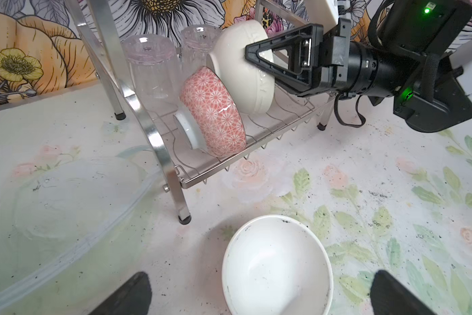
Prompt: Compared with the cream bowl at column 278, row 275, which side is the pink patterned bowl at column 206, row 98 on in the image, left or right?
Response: Left.

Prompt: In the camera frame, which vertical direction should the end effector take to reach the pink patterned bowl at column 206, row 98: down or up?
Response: Up.

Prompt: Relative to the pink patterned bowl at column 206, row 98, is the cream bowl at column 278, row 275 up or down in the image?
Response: Down.

